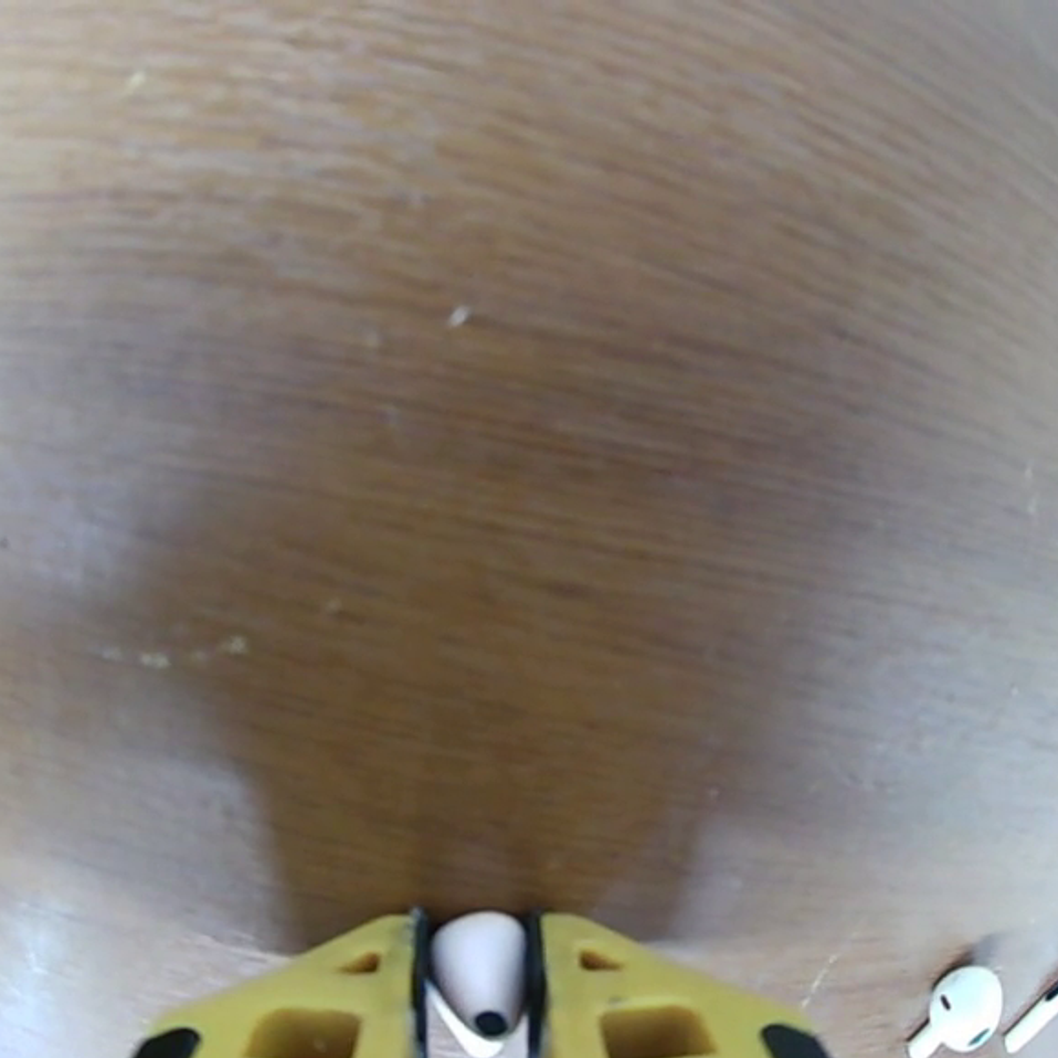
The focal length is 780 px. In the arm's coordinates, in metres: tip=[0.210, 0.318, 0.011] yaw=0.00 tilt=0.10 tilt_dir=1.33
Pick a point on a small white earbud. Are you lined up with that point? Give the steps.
Small white earbud: at (474, 969)
Where the gripper would land: (509, 943)
Error right in the picture ≈ -0.004 m
Error up in the picture ≈ 0.005 m (measured in the arm's xy plane; from this camera angle, the point appears below the landing spot)
Picture right, in the arm's axes = (cos(yaw), sin(yaw)) = (cos(0.00), sin(0.00)) = (1.000, 0.000)
Picture up, in the arm's axes = (-sin(yaw), cos(yaw)) = (0.000, 1.000)
Move = error right × picture right + error up × picture up = -0.004 × (1.000, 0.000) + 0.005 × (0.000, 1.000) = (-0.004, 0.005) m
New position = tip + move = (0.210, 0.318) + (-0.004, 0.005) = (0.206, 0.323) m
Distance to move = √((-0.004)² + 0.005²) = 0.006 m
Lined up (within 0.02 m)? 0.006 < 0.02, so yes
